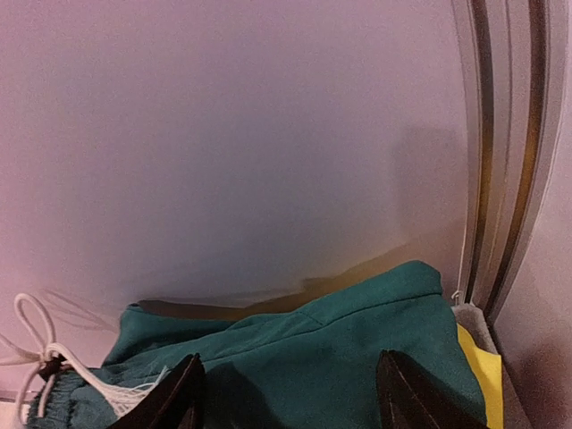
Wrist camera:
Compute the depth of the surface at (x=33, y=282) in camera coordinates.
Estimated at 14.8 cm.
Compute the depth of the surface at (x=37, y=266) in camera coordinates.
Estimated at 14.0 cm.
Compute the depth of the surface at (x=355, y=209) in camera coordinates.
Estimated at 14.6 cm.
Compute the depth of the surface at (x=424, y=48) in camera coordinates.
Estimated at 9.5 cm.
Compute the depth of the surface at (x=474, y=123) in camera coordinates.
Estimated at 11.5 cm.
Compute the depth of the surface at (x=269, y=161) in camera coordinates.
Estimated at 12.3 cm.
